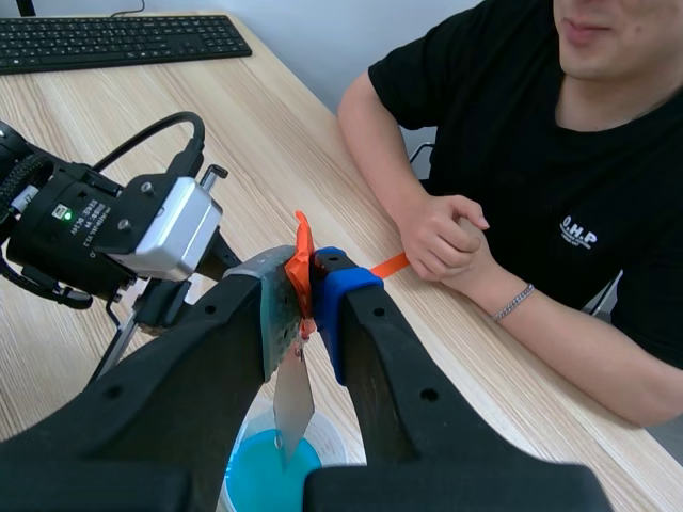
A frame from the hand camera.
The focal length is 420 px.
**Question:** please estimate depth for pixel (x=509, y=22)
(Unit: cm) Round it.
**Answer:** 52 cm.

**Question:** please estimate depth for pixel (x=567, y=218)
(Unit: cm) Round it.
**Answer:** 54 cm.

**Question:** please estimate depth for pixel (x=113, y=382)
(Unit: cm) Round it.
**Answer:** 6 cm.

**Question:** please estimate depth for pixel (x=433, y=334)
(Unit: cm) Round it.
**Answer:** 51 cm.

